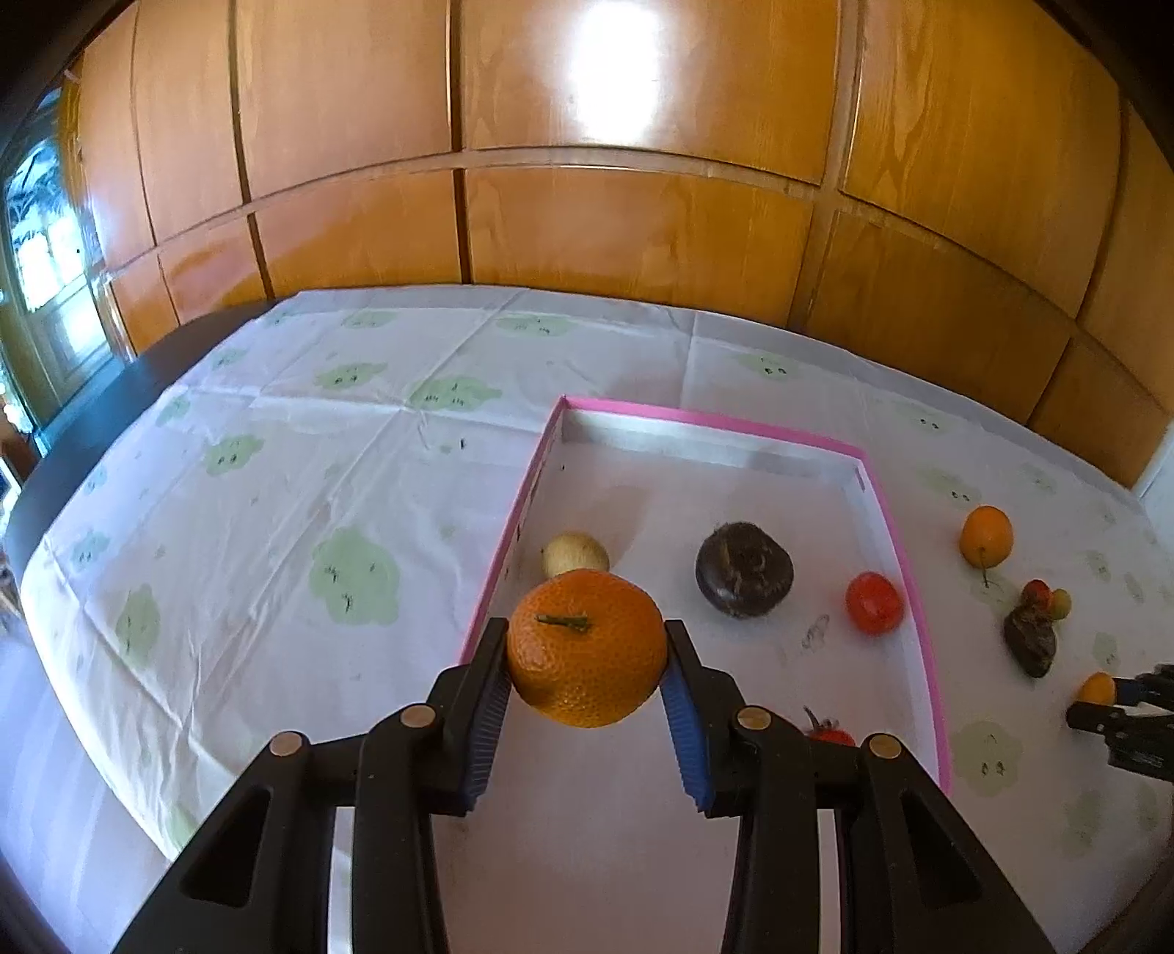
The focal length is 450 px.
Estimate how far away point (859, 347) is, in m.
0.42
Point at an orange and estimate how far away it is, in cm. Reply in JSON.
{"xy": [585, 641], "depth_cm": 9.3}
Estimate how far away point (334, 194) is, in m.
0.41
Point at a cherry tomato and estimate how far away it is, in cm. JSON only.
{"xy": [874, 604], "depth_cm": 17.4}
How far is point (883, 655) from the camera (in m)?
0.18
